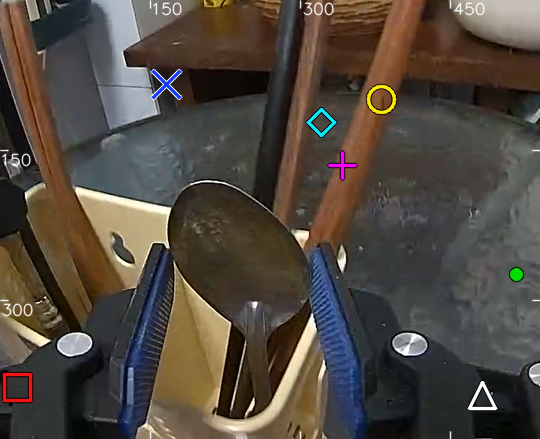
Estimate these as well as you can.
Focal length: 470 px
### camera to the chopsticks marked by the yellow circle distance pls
~12 centimeters

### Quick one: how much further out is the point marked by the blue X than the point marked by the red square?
~93 centimeters

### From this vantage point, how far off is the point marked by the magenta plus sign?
~13 centimeters

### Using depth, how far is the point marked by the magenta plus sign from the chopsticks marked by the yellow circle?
~2 centimeters

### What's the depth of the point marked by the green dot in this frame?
~32 centimeters

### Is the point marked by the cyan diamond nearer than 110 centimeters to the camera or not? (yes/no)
Yes

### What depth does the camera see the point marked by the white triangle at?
~8 centimeters

